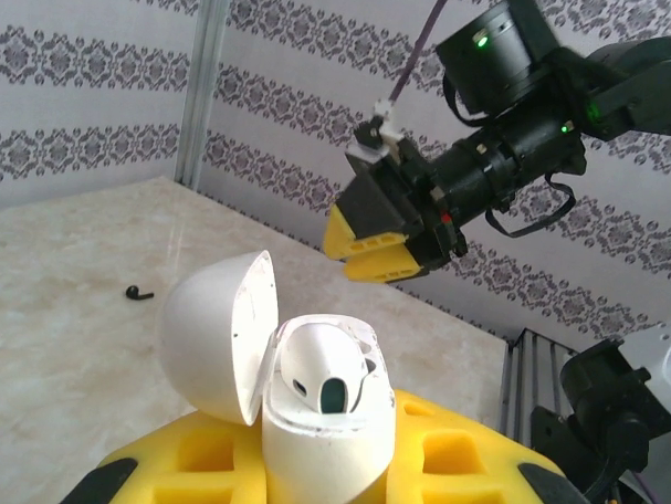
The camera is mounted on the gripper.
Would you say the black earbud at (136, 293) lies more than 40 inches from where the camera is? No
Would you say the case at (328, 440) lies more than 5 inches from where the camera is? No
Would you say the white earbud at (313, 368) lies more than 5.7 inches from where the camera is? No
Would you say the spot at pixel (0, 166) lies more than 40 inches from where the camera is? No
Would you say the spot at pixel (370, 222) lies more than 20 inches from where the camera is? No
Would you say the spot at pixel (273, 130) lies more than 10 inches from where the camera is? Yes
